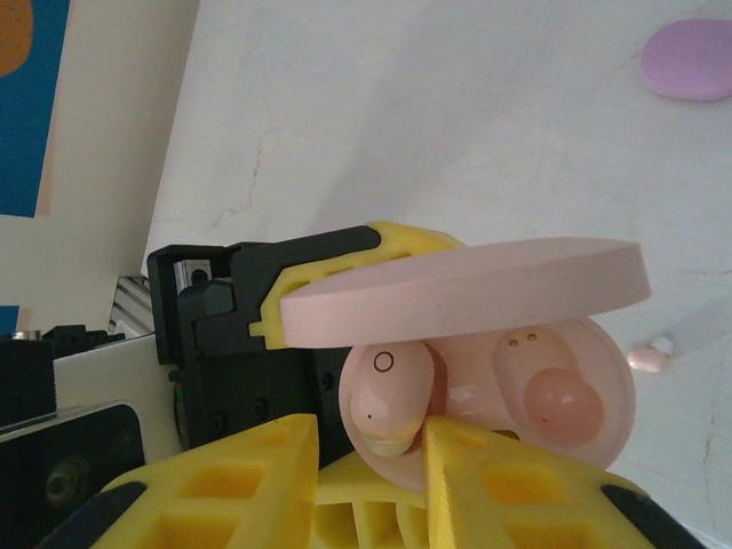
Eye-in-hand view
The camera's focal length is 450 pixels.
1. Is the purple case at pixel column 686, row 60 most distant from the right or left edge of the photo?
Left
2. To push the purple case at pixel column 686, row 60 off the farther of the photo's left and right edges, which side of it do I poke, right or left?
Right
